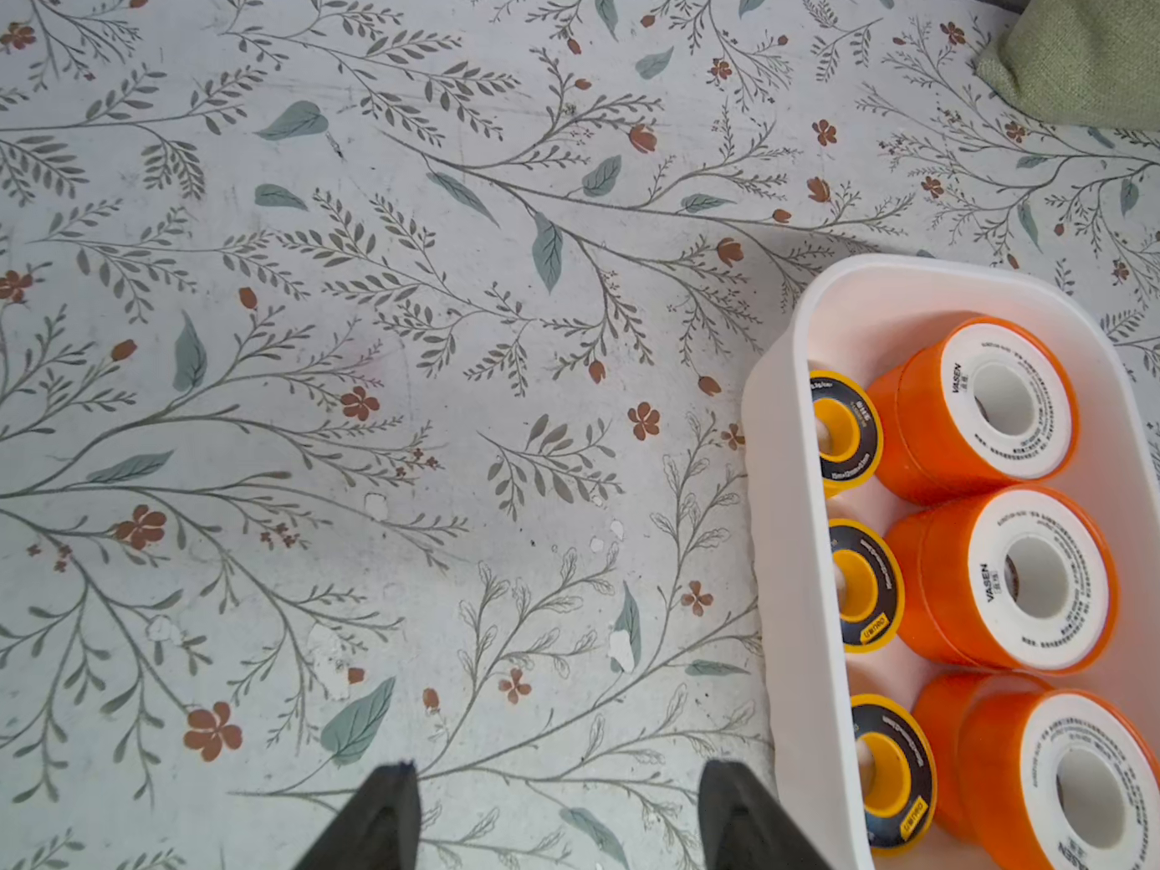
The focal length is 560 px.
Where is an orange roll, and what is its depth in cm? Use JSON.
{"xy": [1061, 781], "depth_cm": 22.6}
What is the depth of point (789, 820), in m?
0.08
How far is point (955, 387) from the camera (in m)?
0.24
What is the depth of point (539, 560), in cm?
23.6
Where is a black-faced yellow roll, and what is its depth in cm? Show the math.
Position in the image: (844, 411)
Opposite edges: (841, 375), (855, 486)
Span in the image = √((855 − 841)² + (486 − 375)²) = 112 px
True span ≈ 5.0 cm
Depth = focal length × true span ÷ span in the image = 560 × 5.0 ÷ 112 = 25.0 cm
